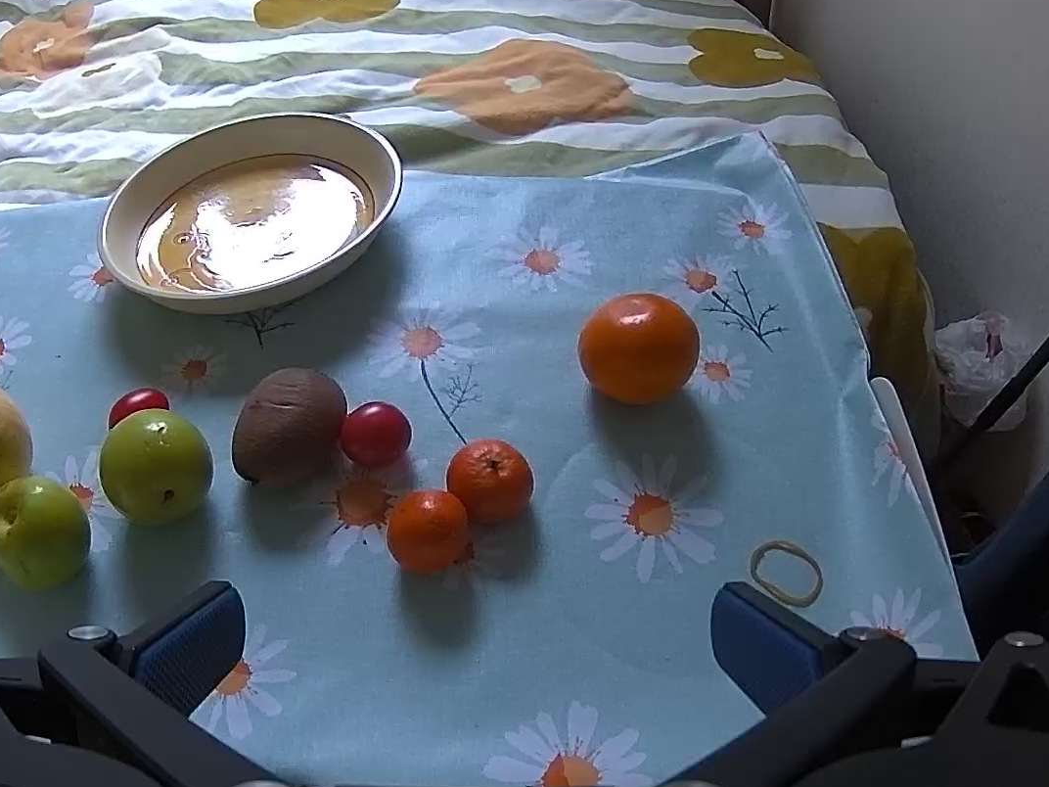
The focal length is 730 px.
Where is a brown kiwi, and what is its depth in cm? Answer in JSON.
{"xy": [287, 426], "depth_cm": 32.8}
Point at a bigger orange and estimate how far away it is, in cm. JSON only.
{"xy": [635, 342], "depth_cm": 34.4}
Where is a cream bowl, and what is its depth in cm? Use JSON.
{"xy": [330, 138], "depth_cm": 49.1}
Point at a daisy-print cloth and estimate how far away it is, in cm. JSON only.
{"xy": [553, 660], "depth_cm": 29.2}
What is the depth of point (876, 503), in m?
0.314
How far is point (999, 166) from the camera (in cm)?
73.2
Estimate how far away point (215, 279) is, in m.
0.427
